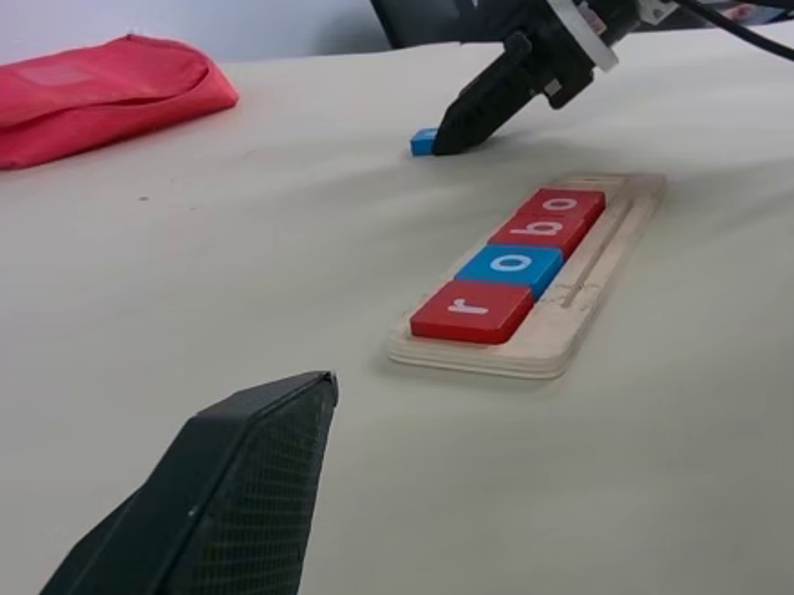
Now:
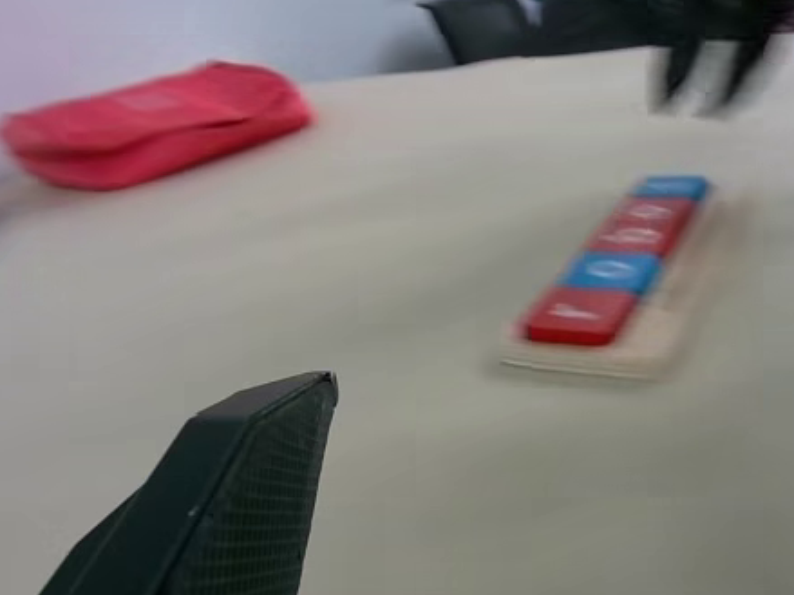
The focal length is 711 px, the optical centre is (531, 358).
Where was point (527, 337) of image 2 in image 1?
[418, 334]
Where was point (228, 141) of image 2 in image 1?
[143, 121]
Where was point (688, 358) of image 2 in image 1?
[582, 357]
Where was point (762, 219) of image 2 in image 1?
[673, 214]
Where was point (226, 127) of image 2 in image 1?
[141, 105]
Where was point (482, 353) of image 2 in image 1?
[376, 349]
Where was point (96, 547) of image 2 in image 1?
on the gripper
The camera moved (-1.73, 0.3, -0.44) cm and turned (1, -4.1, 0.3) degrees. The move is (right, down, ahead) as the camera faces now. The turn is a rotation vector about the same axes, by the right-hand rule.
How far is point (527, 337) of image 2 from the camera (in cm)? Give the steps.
In image 1: (418, 334)
Lens distortion: small
Without the rotation = (418, 334) rotated by (-1, 4.1, -0.3) degrees = (470, 347)
Parallax in x = 470 - 527 = -57 px
Pixels from centre = 470 - 531 = -61 px
Depth = (focal length · move right - pixels from centre · move ahead) / parallax = (711 · (-1.73) - (-61) · (-0.44)) / (-57) = (-1230.03 - 26.84) / (-57) = -1256.87 / (-57) = 22.1 cm
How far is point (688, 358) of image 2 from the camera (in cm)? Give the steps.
In image 1: (582, 357)
Lens distortion: small
Without the rotation = (582, 357) rotated by (-1, 4.1, -0.3) degrees = (634, 369)
Parallax in x = 634 - 688 = -54 px
Pixels from centre = 634 - 531 = 103 px
Depth = (focal length · move right - pixels from centre · move ahead) / parallax = (711 · (-1.73) - 103 · (-0.44)) / (-54) = (-1230.03 - (-45.32)) / (-54) = -1184.71 / (-54) = 21.9 cm
